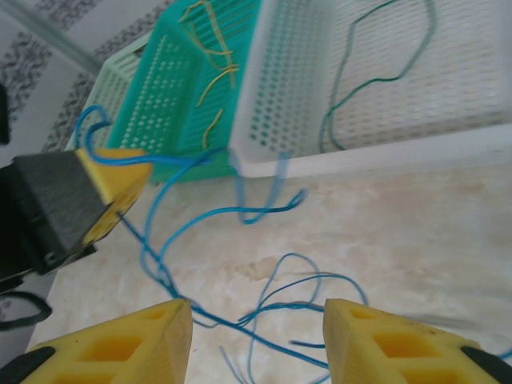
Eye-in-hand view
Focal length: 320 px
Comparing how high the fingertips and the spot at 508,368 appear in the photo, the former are higher.
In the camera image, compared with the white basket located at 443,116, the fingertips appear lower.
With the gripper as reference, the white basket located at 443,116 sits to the right.
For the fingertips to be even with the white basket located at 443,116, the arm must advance 23 cm.
